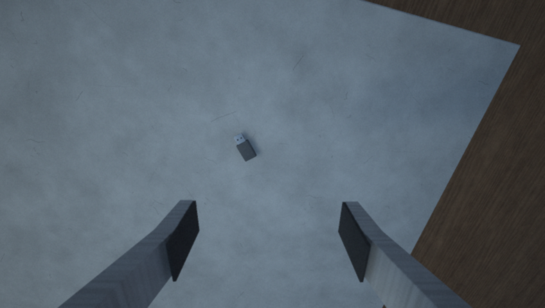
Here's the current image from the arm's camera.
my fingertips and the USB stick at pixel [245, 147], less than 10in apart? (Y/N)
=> Y
